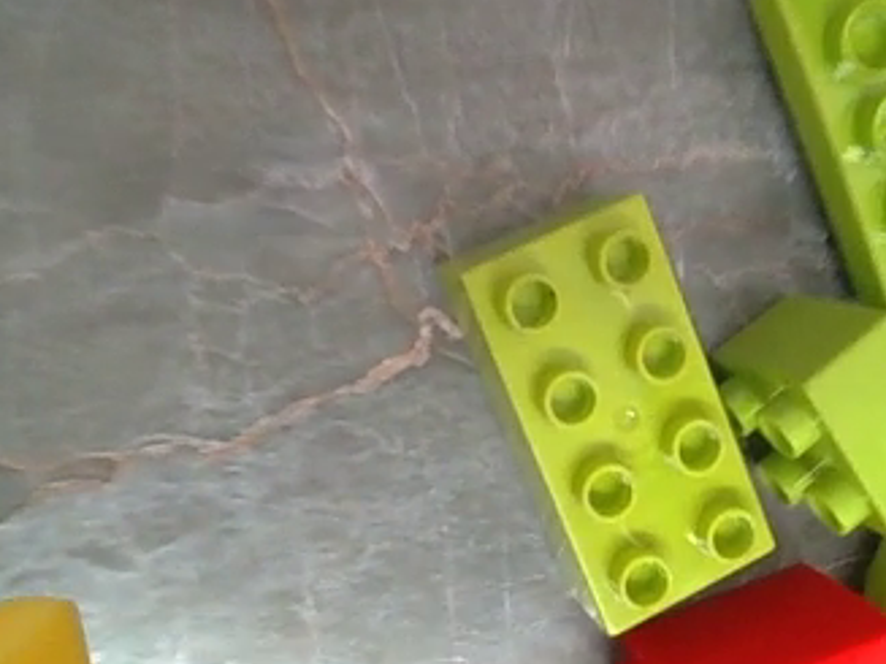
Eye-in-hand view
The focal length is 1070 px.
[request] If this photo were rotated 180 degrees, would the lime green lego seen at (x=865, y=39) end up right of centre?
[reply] no
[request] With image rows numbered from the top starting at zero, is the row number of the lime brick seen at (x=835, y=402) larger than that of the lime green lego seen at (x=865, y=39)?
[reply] yes
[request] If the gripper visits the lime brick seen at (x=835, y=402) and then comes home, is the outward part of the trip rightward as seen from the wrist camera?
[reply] yes
